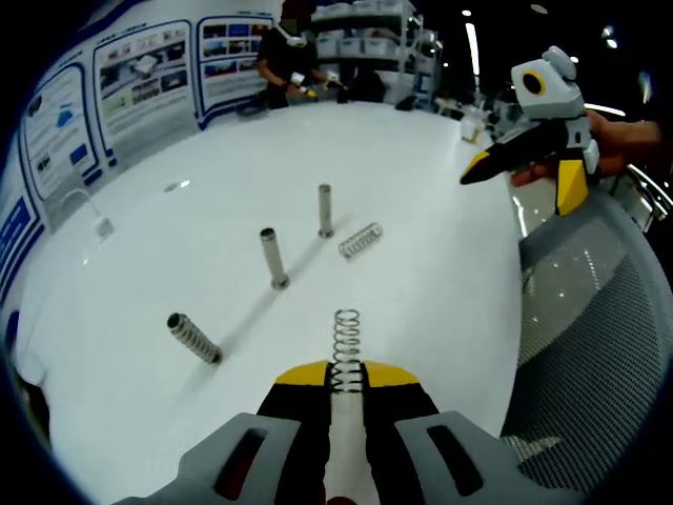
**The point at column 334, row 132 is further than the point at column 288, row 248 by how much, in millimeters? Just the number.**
353

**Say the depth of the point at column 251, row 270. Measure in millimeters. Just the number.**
204

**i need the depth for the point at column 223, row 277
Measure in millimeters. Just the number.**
197

